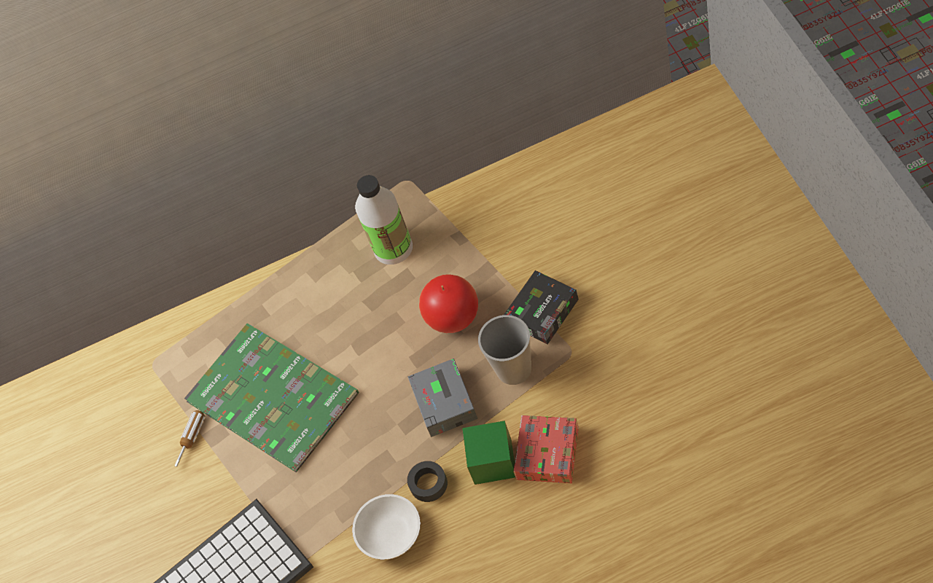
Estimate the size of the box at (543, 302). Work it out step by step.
Actual size ≈ 7.9 cm
Edge pixels: (528, 326), (558, 281)
Size in the image = √((558 − 528)² + (326 − 281)²) = 54 px
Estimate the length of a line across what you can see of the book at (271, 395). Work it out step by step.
Actual size ≈ 14.3 cm
Edge pixels: (244, 438), (298, 354)
Size in the image = √((298 − 244)² + (438 − 354)²) = 100 px
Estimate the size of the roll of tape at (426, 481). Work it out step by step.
Actual size ≈ 5.0 cm
Edge pixels: (410, 490), (443, 473)
Size in the image = √((443 − 410)² + (490 − 473)²) = 37 px
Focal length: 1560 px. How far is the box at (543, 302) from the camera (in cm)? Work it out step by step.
Depth = focal length × actual size / size in the image = 1560 × 7.9 / 54 = 228.2 cm
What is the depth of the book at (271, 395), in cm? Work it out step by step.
Depth = focal length × actual size / size in the image = 1560 × 14.3 / 100 = 223.1 cm
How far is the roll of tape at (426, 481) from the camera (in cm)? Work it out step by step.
Depth = focal length × actual size / size in the image = 1560 × 5.0 / 37 = 210.8 cm
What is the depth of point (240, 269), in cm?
268.9
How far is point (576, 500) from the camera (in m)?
2.049
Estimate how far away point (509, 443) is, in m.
2.062
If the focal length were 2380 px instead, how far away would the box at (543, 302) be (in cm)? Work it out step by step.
Depth = focal length × actual size / size in the image = 2380 × 7.9 / 54 = 348.2 cm
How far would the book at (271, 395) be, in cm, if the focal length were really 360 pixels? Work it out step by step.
Depth = focal length × actual size / size in the image = 360 × 14.3 / 100 = 51.5 cm
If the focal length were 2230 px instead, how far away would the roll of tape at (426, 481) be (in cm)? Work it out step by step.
Depth = focal length × actual size / size in the image = 2230 × 5.0 / 37 = 301.4 cm
